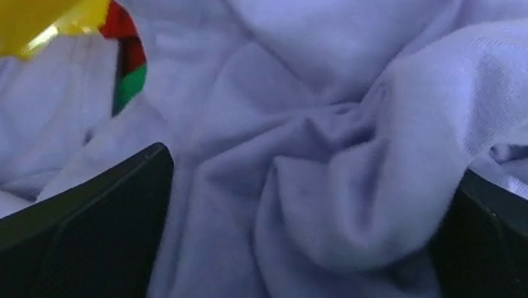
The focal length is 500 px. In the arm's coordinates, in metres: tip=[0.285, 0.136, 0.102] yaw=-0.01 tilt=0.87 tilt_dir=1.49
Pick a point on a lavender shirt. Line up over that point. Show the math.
Lavender shirt: at (319, 75)
Where the gripper would land: (289, 155)
Offset right in the picture ≈ 0.008 m
Offset up in the picture ≈ 0.024 m
Picture right, in the arm's axes = (cos(yaw), sin(yaw)) = (cos(-0.01), sin(-0.01)) = (1.000, -0.010)
Picture up, in the arm's axes = (-sin(yaw), cos(yaw)) = (0.010, 1.000)
Move = offset right × picture right + offset up × picture up = 0.008 × (1.000, -0.010) + 0.024 × (0.010, 1.000) = (0.008, 0.024) m
New position = tip + move = (0.285, 0.136) + (0.008, 0.024) = (0.293, 0.160) m
Distance to move = √(0.008² + 0.024²) = 0.025 m
Already lined up (within 0.02 m)? 0.025 ≥ 0.02, so no
